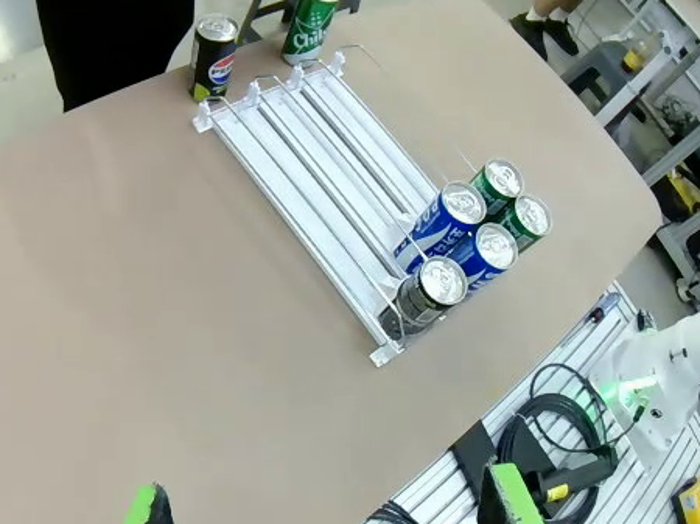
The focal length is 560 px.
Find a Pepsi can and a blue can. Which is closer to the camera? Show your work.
Pepsi can: pixel (215, 45), depth ≈ 59.9 cm
Blue can: pixel (489, 252), depth ≈ 54.0 cm
Comparison: 54.0 < 59.9
Closer: blue can
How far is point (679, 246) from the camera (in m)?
1.970
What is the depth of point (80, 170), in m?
0.617
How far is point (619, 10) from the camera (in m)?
2.721
